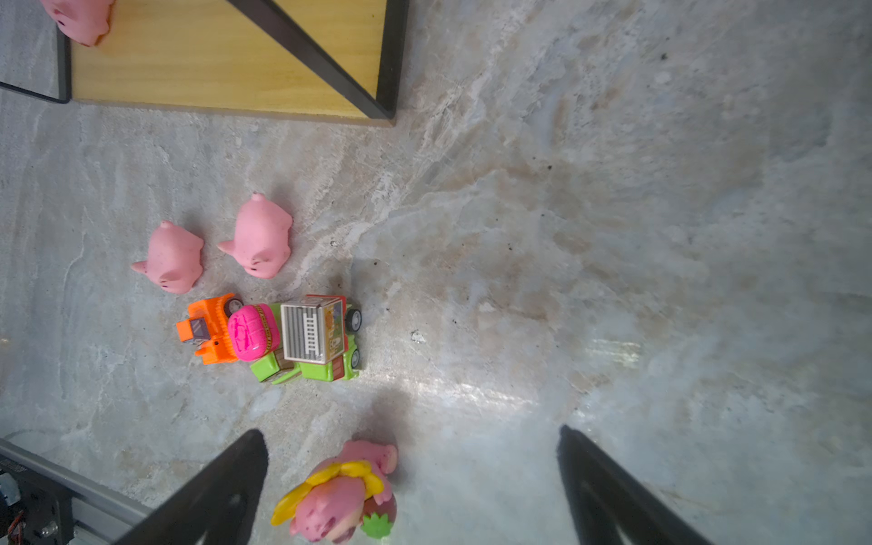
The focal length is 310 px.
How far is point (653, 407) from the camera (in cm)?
14.3
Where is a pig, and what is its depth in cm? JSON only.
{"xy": [170, 267], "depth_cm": 20.8}
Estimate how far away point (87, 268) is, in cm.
27.6
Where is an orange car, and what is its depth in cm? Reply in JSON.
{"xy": [204, 328], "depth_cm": 19.8}
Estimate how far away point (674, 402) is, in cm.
14.0
